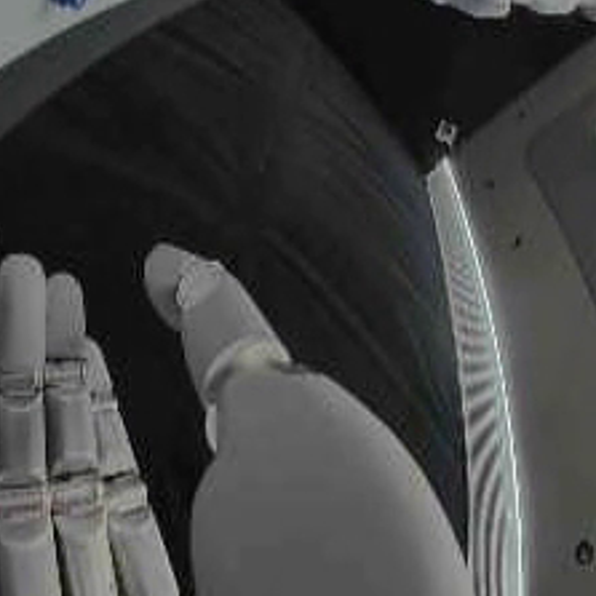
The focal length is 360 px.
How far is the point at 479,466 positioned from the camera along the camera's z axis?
1.468 metres

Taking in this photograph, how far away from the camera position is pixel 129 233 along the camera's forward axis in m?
0.684

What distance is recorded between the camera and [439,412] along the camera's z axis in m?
1.420

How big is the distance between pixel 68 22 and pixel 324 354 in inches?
33.45

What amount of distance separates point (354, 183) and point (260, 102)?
0.523 m

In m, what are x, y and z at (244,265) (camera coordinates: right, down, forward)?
(-0.129, -0.065, 0.893)

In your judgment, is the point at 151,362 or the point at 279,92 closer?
the point at 151,362

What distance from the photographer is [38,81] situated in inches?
9.08

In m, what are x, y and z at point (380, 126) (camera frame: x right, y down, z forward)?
(0.636, -1.005, 2.642)

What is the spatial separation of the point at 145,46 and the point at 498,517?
76.91 inches

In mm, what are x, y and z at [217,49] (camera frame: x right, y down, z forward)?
(-271, -832, 1381)

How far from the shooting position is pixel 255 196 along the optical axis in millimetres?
1062

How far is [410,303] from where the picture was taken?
160.4cm

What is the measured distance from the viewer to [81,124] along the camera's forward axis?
72.2 centimetres

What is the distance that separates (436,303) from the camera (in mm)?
1916

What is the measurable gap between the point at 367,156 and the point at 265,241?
49.45 inches

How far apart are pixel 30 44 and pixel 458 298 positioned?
89.74 inches

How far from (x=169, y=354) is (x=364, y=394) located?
0.611m

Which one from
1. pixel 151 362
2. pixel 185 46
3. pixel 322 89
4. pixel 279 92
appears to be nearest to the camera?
pixel 151 362

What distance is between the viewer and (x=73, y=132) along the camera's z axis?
69.7 cm

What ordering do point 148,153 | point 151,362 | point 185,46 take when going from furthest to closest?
point 185,46 → point 148,153 → point 151,362

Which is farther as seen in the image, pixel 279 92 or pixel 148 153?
pixel 279 92

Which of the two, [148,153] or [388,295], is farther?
[388,295]
